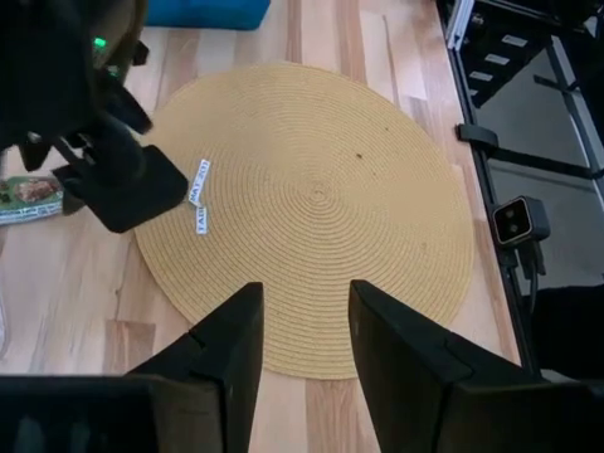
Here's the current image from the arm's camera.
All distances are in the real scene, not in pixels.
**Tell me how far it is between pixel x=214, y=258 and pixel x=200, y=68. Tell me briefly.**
The distance is about 9.3 inches.

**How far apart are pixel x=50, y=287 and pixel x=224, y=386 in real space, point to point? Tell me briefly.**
Best guess: 12.8 inches.

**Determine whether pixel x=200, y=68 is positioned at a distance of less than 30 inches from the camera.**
Yes.

